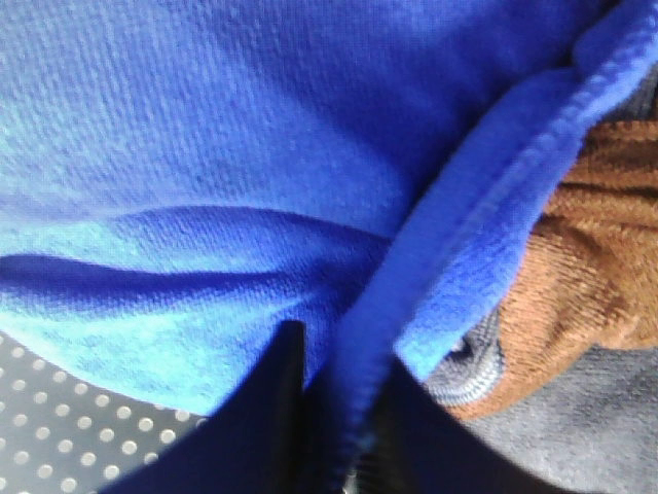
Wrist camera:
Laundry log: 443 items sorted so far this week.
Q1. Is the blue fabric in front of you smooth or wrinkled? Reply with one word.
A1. Wrinkled

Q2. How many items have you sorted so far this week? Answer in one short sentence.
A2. I have sorted 443 items so far this week.

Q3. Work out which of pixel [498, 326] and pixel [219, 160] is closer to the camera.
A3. pixel [219, 160]

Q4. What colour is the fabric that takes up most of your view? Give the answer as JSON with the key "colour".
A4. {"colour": "blue"}

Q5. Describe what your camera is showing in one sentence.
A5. A close-up of a large blue piece of fabric pinched up near the gripper, with brown and grey fabric beside it and a dotted grey surface at the lower left.

